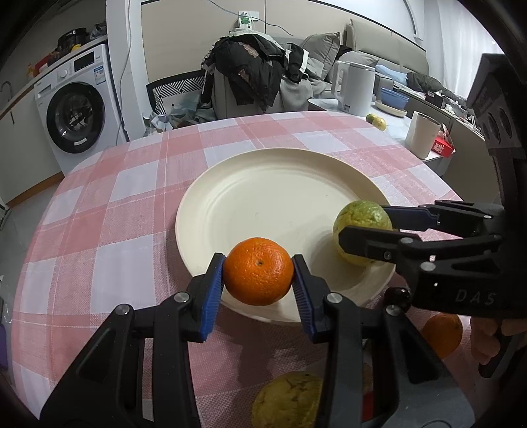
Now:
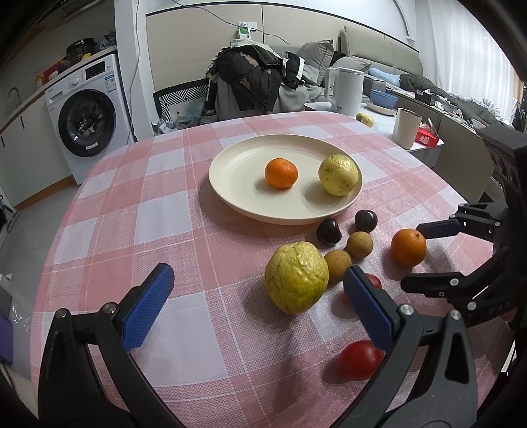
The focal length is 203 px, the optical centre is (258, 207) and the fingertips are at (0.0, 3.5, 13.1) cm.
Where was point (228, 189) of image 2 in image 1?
[206, 240]
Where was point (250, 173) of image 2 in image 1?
[240, 212]
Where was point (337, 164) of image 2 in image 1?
[363, 216]
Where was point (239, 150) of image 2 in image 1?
[224, 172]
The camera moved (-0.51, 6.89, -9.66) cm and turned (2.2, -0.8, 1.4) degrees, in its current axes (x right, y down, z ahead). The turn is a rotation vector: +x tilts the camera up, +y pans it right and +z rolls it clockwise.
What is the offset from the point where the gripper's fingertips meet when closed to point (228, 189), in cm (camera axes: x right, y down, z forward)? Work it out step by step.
Same point in image 1: (206, 240)
Lens distortion: small
Without the rotation = (206, 240) rotated by (-2.2, 0.8, -1.4) degrees = (210, 249)
Disparity in y = 249 - 189 = 60 px
Pixels from centre = 249 - 207 = 42 px
Depth = (focal length * move down - pixels from centre * move ahead) / disparity = (203 * 6.89 - 42 * (-9.66)) / 60 = (1398.67 - (-405.72)) / 60 = 1804.39 / 60 = 30.1 cm
Right of the camera = (x - centre x) * depth / focal length = (228 - 258) * 30.1 / 203 = -4.4 cm
Down from the camera = (y - centre y) * depth / focal length = (189 - 207) * 30.1 / 203 = -2.7 cm
From the fingertips = (right, down, depth) - fingertips = (-4.4, -2.7, 30.1) - (0.0, 3.5, 13.1) = (-4.4, -6.2, 17.0) cm
Would the fingertips close on that exact spot? no
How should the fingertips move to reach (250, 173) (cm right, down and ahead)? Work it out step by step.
Same point in image 1: (240, 212)
Lens distortion: small
Without the rotation = (240, 212) rotated by (-2.2, 0.8, -1.4) degrees = (243, 220)
Disparity in y = 220 - 173 = 47 px
Pixels from centre = 220 - 207 = 13 px
Depth = (focal length * move down - pixels from centre * move ahead) / disparity = (203 * 6.89 - 13 * (-9.66)) / 47 = (1398.67 - (-125.58)) / 47 = 1524.25 / 47 = 32.4 cm
Right of the camera = (x - centre x) * depth / focal length = (250 - 258) * 32.4 / 203 = -1.3 cm
Down from the camera = (y - centre y) * depth / focal length = (173 - 207) * 32.4 / 203 = -5.4 cm
From the fingertips = (right, down, depth) - fingertips = (-1.3, -5.4, 32.4) - (0.0, 3.5, 13.1) = (-1.3, -8.9, 19.3) cm
Would the fingertips close on that exact spot? no
